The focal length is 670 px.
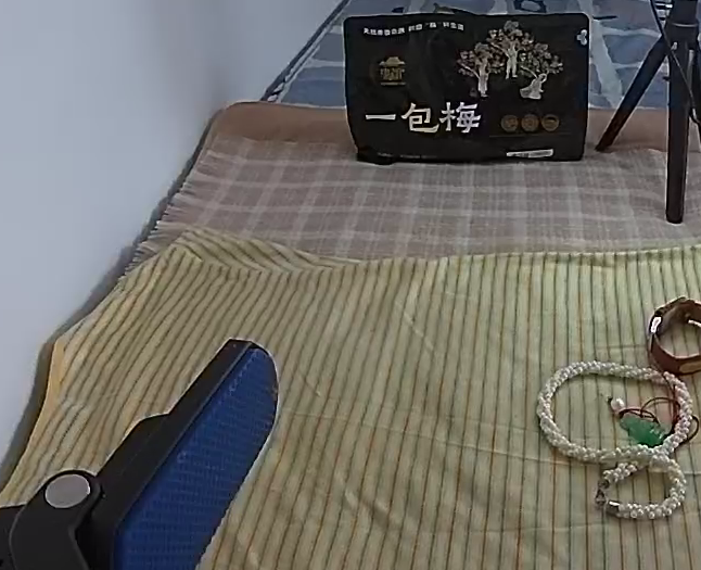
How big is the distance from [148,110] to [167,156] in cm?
5.8

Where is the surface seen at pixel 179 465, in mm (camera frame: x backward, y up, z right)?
(-91, -26, -25)

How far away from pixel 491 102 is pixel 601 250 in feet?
0.62

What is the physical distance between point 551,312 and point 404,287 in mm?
114

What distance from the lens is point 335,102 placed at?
2.658 feet

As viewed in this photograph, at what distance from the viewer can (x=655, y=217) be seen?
0.55m

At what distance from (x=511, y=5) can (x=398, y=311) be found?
77.8 centimetres

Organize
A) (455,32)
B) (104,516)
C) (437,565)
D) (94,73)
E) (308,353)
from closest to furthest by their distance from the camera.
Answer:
(104,516)
(437,565)
(308,353)
(94,73)
(455,32)

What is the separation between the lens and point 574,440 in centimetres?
38.9

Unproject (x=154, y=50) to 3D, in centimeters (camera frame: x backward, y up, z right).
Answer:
(-60.2, 21.2, -19.9)

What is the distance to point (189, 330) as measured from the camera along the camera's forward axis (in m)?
0.50

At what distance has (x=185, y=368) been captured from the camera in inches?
18.53

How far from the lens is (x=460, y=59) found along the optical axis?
0.59m

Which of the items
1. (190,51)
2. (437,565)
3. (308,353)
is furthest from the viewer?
(190,51)

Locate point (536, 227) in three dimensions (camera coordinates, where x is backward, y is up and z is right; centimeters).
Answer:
(-55.3, 4.8, 15.8)

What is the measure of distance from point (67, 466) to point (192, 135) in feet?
1.32

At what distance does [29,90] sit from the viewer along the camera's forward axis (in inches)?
17.34

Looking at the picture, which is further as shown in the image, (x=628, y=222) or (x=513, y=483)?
(x=628, y=222)

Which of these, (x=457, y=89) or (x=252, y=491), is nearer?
(x=252, y=491)

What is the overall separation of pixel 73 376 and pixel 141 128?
0.815 ft

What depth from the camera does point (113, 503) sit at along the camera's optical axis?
81 mm

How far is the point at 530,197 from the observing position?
0.59 metres

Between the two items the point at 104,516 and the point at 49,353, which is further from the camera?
the point at 49,353
